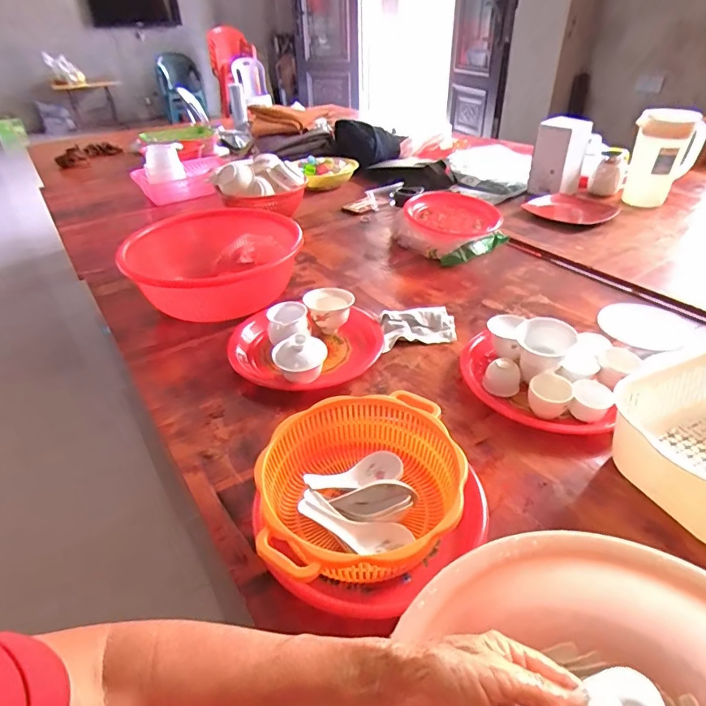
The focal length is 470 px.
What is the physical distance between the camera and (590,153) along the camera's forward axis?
140.5 cm

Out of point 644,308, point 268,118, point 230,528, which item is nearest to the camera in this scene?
point 230,528

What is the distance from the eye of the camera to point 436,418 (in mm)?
542

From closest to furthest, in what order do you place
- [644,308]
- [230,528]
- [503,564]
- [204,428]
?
[503,564], [230,528], [204,428], [644,308]

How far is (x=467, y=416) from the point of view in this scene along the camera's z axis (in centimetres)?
67.5

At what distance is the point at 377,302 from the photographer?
978 mm

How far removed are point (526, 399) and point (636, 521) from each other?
212 mm

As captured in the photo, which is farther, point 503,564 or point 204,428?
point 204,428

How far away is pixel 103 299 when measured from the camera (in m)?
1.021

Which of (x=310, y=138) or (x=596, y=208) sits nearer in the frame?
(x=596, y=208)

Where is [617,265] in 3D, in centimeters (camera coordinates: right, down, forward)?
(58.2, -19.2, 102.6)

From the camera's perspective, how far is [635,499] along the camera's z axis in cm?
54.5

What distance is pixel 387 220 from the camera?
1.360 m

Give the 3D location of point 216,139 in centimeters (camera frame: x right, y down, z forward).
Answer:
(-62.9, -98.4, 214.2)

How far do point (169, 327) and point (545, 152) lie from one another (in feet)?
3.767

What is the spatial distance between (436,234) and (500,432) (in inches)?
23.90

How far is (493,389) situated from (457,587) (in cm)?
38.4

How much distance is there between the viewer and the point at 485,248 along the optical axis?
1119 millimetres

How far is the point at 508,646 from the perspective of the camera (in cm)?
30.3

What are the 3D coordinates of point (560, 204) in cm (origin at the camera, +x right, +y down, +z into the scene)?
(60.9, -43.8, 136.8)

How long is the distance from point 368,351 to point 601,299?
505mm

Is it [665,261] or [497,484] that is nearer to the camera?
[497,484]

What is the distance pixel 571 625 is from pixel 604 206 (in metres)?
1.313
